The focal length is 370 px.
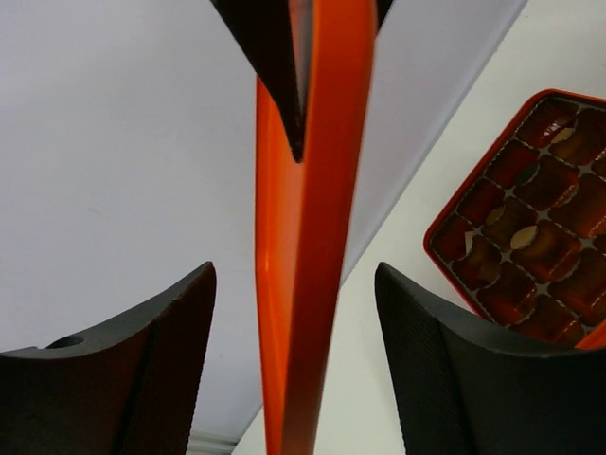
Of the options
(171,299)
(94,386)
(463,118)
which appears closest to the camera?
(94,386)

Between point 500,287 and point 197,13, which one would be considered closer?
point 500,287

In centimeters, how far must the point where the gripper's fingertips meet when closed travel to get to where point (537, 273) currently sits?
23.8

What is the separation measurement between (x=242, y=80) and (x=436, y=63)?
267 millimetres

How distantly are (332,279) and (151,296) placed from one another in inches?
21.70

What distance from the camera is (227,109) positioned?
0.48 meters

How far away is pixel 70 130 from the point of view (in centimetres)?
45.5

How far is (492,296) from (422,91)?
1.079ft

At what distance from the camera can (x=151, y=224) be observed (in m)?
0.53

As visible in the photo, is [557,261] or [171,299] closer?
[171,299]

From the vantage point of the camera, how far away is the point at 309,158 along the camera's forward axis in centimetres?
7.9

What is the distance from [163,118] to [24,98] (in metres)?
0.15

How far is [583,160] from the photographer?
28.8 centimetres

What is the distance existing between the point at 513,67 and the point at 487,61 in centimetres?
6.1

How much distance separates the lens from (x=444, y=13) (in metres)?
0.48

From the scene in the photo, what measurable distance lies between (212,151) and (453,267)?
336 mm

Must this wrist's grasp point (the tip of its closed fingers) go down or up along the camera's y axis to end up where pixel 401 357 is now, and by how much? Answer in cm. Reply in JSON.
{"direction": "down", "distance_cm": 2.2}

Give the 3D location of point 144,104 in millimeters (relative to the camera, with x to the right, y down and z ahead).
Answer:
(-199, -156, 461)

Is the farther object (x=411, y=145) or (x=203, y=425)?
(x=203, y=425)

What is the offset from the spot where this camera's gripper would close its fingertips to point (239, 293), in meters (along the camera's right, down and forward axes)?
(-0.102, 0.086, 0.458)

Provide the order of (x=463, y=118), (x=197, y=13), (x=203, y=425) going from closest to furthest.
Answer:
(x=197, y=13) → (x=463, y=118) → (x=203, y=425)

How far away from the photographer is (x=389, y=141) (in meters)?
0.55

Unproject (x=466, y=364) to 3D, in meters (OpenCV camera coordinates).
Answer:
(0.032, 0.026, 0.072)

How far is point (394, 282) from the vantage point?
12.7cm

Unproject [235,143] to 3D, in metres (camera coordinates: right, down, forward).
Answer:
(-0.093, -0.116, 0.503)

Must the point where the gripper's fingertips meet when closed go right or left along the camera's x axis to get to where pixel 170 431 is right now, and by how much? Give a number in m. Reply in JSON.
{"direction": "left", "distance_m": 0.032}

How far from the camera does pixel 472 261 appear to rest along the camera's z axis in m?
0.35
